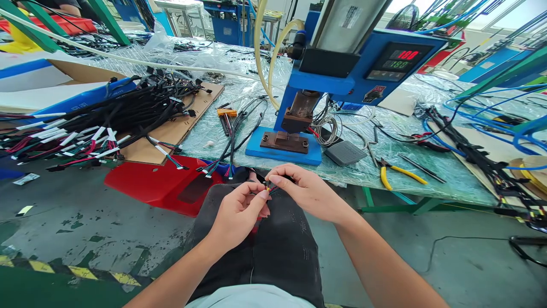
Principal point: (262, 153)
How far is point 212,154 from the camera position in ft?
1.161

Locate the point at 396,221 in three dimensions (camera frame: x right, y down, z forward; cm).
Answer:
(103.6, 70.3, 103.8)

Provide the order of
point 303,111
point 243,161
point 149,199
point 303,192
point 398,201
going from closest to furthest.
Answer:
point 303,192
point 303,111
point 243,161
point 149,199
point 398,201

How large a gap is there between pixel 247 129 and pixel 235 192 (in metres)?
0.286

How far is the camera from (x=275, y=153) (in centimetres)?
35.3

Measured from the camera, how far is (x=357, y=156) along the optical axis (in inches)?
14.36

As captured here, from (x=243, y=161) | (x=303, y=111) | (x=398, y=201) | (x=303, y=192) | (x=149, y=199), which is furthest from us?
(x=398, y=201)

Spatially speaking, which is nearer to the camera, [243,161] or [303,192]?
[303,192]

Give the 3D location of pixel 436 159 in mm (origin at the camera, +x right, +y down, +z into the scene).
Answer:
(541, 27, 418)

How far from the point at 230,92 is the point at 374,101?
54.5 centimetres

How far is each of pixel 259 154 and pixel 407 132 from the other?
577mm

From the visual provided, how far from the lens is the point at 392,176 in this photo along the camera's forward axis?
1.187ft

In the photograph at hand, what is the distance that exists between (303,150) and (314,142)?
0.055 meters

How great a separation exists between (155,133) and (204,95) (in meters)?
0.292

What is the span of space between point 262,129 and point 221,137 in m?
0.127

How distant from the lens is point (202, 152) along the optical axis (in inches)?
13.93

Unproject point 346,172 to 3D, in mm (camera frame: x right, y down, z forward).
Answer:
(221, 66, 357)

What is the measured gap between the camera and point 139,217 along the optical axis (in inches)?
36.10

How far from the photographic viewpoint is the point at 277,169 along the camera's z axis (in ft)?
0.743

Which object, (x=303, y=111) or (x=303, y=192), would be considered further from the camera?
(x=303, y=111)

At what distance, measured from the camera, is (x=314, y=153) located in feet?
1.187

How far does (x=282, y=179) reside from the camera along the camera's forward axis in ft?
0.705

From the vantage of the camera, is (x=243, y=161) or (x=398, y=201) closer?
(x=243, y=161)
